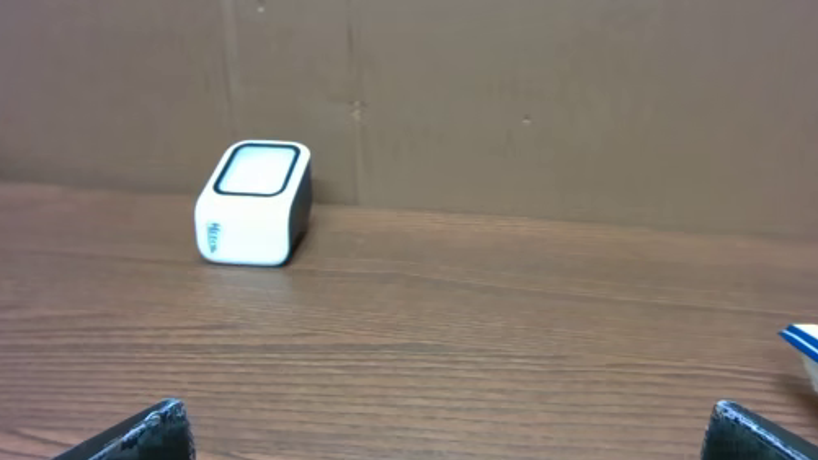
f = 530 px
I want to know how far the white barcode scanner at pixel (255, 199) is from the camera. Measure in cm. 49.6cm
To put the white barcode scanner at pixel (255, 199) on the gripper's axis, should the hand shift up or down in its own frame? Down
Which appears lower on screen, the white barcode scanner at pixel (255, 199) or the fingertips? The fingertips
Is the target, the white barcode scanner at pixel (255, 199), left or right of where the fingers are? Left
